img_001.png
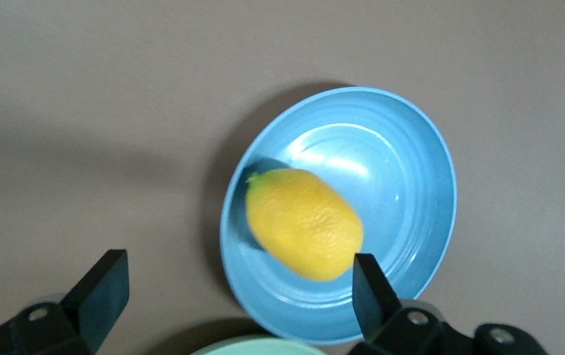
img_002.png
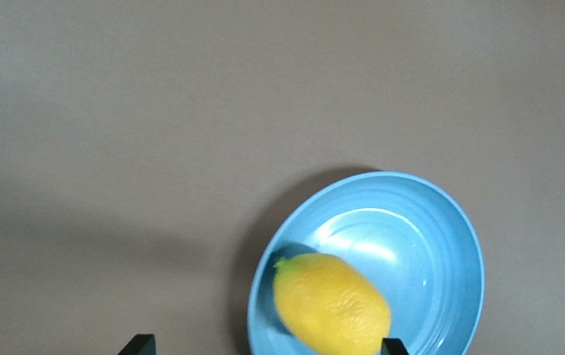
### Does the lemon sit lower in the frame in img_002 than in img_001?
yes

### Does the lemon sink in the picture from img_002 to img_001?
no

